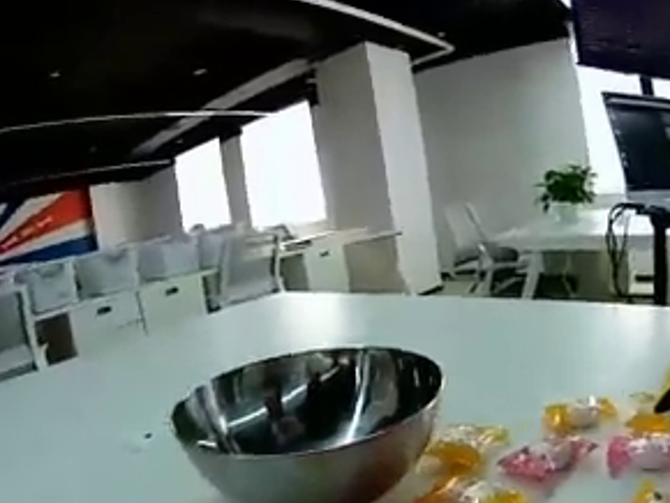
Depth ordering question: the bowl located at (308, 432) in front of the surface at (199, 123) relative to the camera? Answer: Yes.
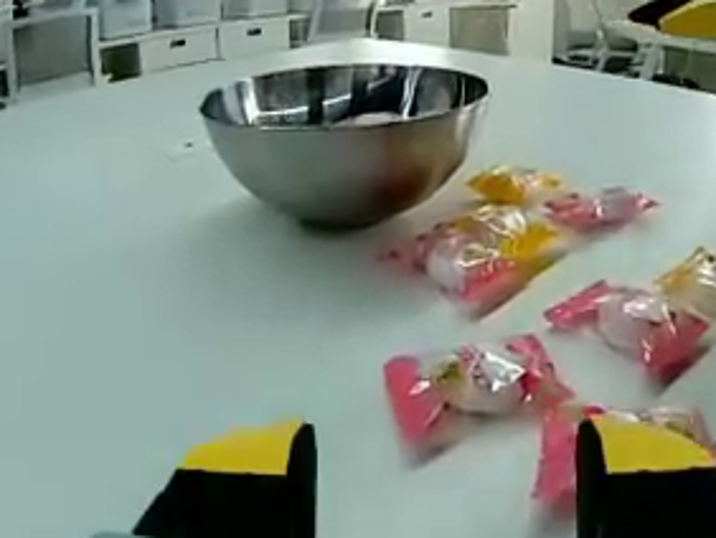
Depth ordering question: the surface at (44, 1) in front of the steel bowl located at (346, 138) relative to the camera? Answer: No.
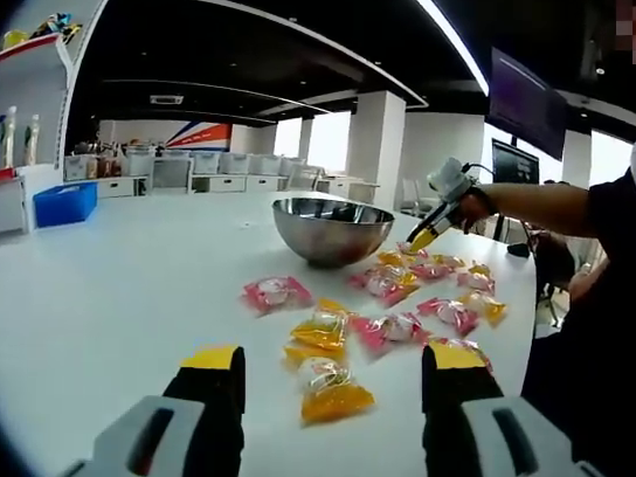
Depth ordering question: the surface at (125, 221) in front of the orange packet located at (334, 394) relative to the camera? Answer: No.
